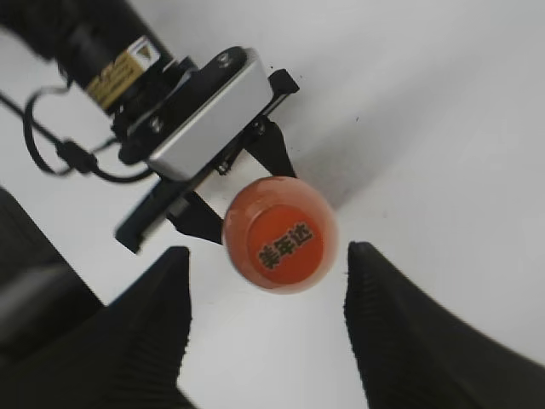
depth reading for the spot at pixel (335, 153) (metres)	0.396
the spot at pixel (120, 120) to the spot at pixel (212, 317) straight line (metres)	0.216
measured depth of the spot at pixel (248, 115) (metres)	0.208
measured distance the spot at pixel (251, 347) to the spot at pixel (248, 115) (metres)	0.257
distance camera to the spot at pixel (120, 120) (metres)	0.247
